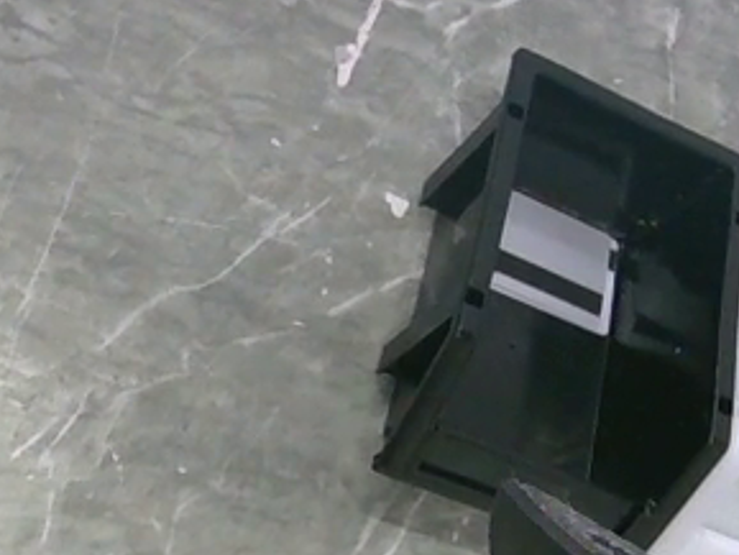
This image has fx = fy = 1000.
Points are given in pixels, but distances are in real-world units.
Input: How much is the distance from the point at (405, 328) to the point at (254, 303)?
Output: Roughly 7.1cm.
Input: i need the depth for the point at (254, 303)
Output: Roughly 42.6cm.
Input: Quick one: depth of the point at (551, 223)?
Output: Roughly 50.3cm.
